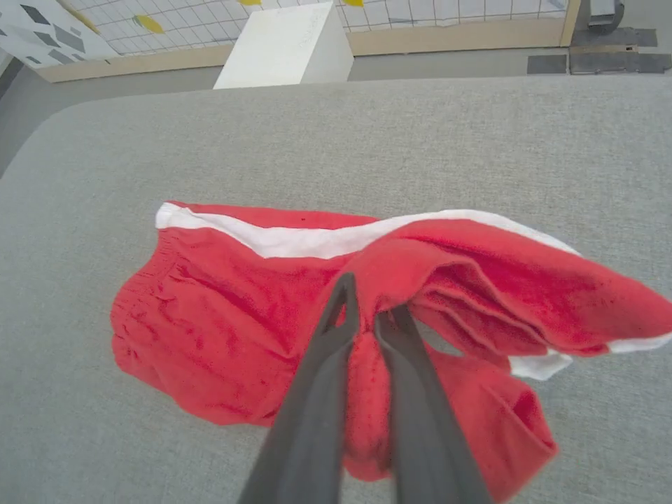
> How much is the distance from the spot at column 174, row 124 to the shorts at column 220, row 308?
27 cm
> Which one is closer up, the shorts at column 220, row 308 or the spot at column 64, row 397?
the shorts at column 220, row 308
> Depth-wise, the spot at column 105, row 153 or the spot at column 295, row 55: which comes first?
the spot at column 105, row 153
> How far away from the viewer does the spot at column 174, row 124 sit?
39 cm
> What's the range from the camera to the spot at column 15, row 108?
152 cm
